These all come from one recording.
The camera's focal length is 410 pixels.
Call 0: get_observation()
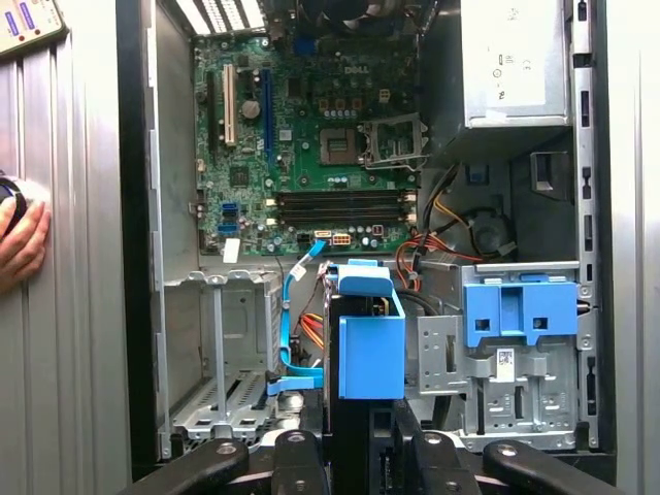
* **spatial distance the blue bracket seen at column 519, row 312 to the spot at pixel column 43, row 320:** 50.8 centimetres
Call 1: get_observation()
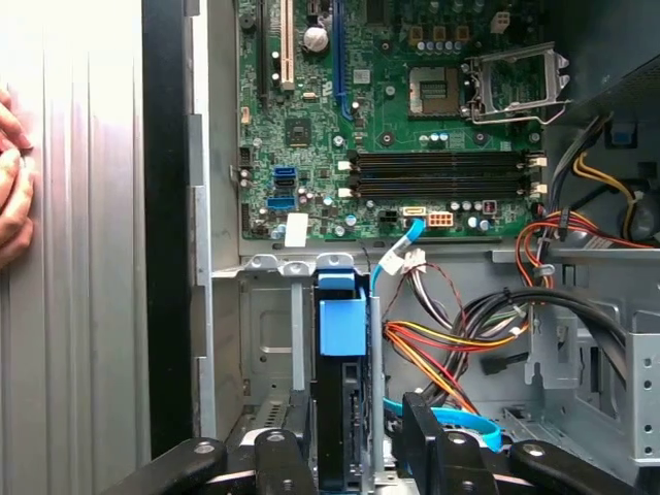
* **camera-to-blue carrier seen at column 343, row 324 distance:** 19.0 centimetres
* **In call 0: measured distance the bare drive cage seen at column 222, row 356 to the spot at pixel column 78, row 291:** 26.6 centimetres
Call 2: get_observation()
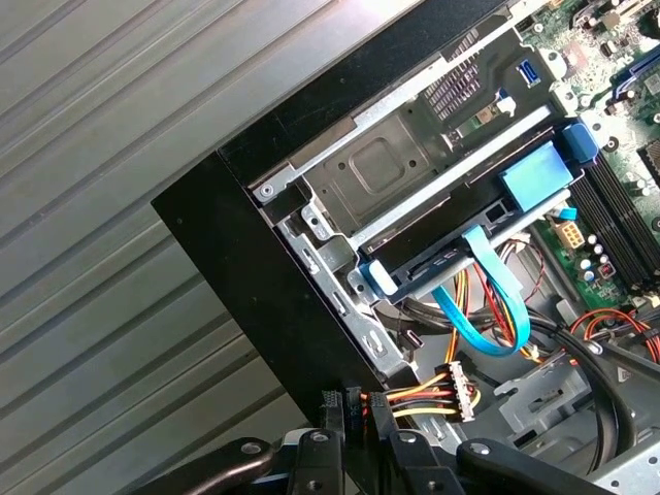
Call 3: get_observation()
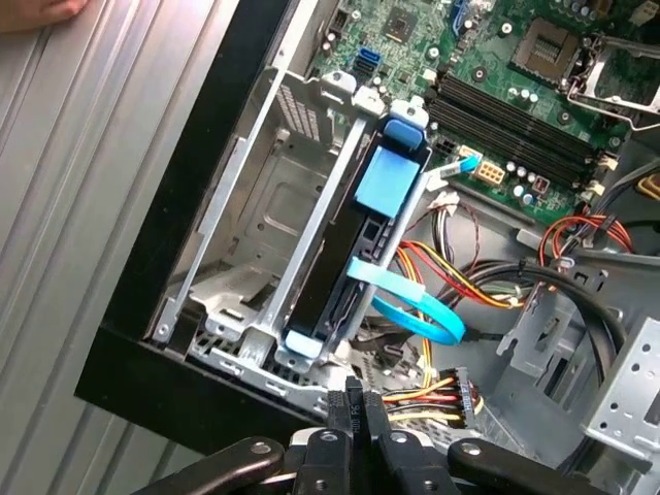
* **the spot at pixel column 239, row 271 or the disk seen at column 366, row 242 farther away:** the spot at pixel column 239, row 271
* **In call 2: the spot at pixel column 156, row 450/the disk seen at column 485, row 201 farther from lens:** the spot at pixel column 156, row 450
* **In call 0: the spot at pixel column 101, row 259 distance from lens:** 47.4 centimetres
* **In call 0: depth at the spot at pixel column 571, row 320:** 29.5 centimetres
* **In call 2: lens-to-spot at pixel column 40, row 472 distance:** 36.5 centimetres
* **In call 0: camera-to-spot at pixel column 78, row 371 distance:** 47.5 centimetres
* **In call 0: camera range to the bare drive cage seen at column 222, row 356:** 31.6 centimetres
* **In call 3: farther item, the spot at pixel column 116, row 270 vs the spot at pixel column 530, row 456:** the spot at pixel column 116, row 270
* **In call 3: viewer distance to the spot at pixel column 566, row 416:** 24.8 centimetres
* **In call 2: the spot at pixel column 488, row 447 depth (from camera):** 10.2 centimetres
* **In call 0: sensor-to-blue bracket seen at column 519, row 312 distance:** 30.1 centimetres
